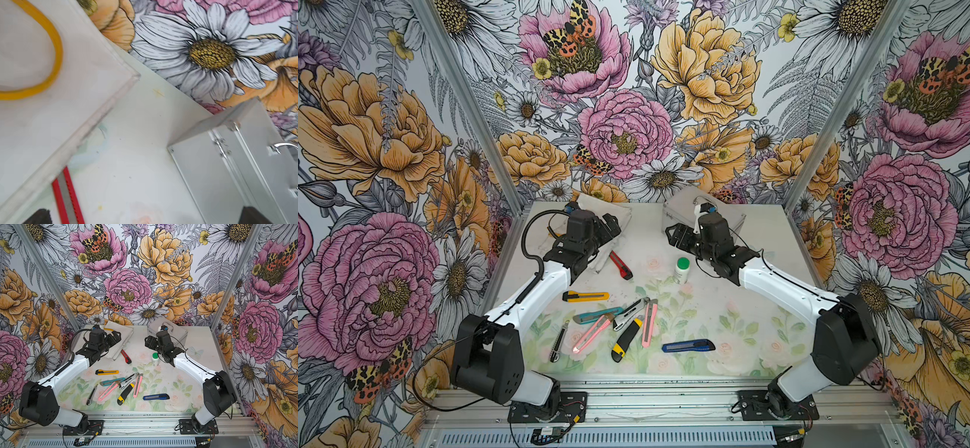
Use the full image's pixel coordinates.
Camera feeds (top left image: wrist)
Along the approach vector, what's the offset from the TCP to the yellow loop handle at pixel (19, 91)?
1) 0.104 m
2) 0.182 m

2

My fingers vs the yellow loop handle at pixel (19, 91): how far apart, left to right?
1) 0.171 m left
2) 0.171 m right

1

